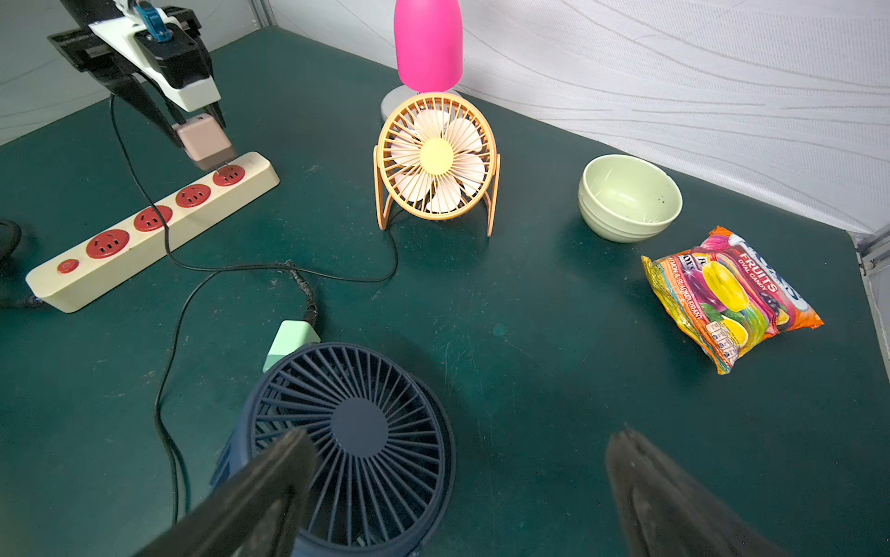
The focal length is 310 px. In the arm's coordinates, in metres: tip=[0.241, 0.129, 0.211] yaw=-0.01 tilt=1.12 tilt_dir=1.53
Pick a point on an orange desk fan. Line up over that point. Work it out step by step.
Orange desk fan: pixel (437, 159)
Going straight down, the gripper lands at: (444, 491)
Offset right in the picture ≈ -0.015 m
Offset up in the picture ≈ 0.293 m
Picture right, in the arm's axes = (cos(yaw), sin(yaw)) = (cos(-0.01), sin(-0.01)) = (1.000, -0.010)
Picture up, in the arm's axes = (-sin(yaw), cos(yaw)) = (0.010, 1.000)
Move = offset right × picture right + offset up × picture up = -0.015 × (1.000, -0.010) + 0.293 × (0.010, 1.000) = (-0.012, 0.293) m
Target = tip + move = (0.241, 0.129) + (-0.012, 0.293) = (0.229, 0.422) m
Length of the move = √((-0.012)² + 0.293²) = 0.293 m
Lined up before the move (within 0.02 m)? 0.293 ≥ 0.02, so no
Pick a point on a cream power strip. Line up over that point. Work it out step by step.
Cream power strip: pixel (85, 271)
Going straight down, the gripper lands at: (444, 491)
Offset right in the picture ≈ -0.370 m
Offset up in the picture ≈ 0.174 m
Picture right, in the arm's axes = (cos(yaw), sin(yaw)) = (cos(-0.01), sin(-0.01)) = (1.000, -0.010)
Picture up, in the arm's axes = (-sin(yaw), cos(yaw)) = (0.010, 1.000)
Move = offset right × picture right + offset up × picture up = -0.370 × (1.000, -0.010) + 0.174 × (0.010, 1.000) = (-0.368, 0.178) m
Target = tip + move = (0.241, 0.129) + (-0.368, 0.178) = (-0.127, 0.307) m
Length of the move = √((-0.368)² + 0.178²) = 0.409 m
Lined up before the move (within 0.02 m)? 0.409 ≥ 0.02, so no
